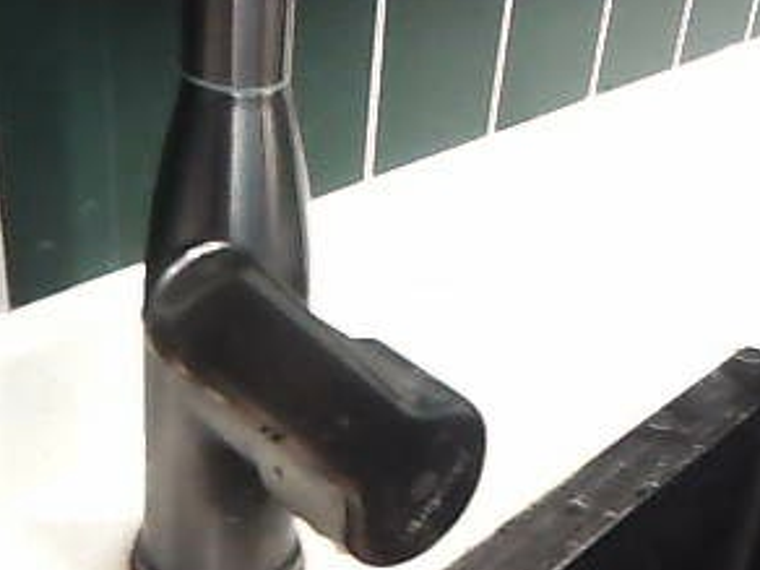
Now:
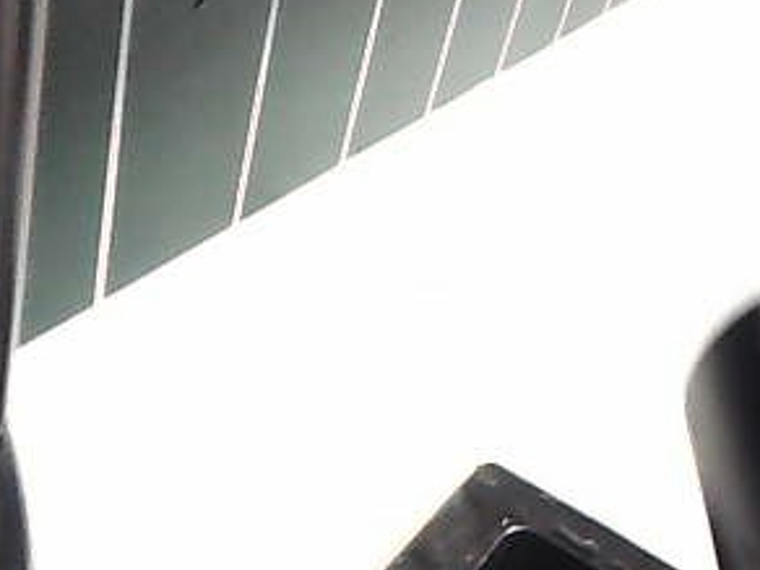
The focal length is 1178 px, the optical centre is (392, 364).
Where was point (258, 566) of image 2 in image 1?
[518, 420]
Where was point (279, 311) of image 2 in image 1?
[536, 242]
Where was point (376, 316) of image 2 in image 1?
[631, 249]
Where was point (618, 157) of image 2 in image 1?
out of view
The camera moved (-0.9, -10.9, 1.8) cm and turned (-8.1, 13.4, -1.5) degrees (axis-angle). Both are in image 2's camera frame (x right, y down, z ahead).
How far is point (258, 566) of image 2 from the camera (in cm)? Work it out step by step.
Same point in image 1: (518, 420)
Lens distortion: small
Without the rotation = (518, 420) rotated by (8.1, -13.4, 1.5) degrees = (241, 252)
Shift in y = 252 - 566 = -314 px
Pixels from centre = 252 - 364 = -112 px
Depth = (focal length × move down - pixels from centre × move ahead) / shift = (1178 × (-10.9) - (-112) × 1.8) / (-314) = (-12840.2 - (-201.6)) / (-314) = -12638.6 / (-314) = 40.3 cm
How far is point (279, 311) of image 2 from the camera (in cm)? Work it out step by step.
Same point in image 1: (536, 242)
Lens distortion: small
Without the rotation = (536, 242) rotated by (8.1, -13.4, 1.5) degrees = (264, 70)
Shift in y = 70 - 311 = -241 px
Pixels from centre = 70 - 364 = -294 px
Depth = (focal length × move down - pixels from centre × move ahead) / shift = (1178 × (-10.9) - (-294) × 1.8) / (-241) = (-12840.2 - (-529.2)) / (-241) = -12311 / (-241) = 51.1 cm
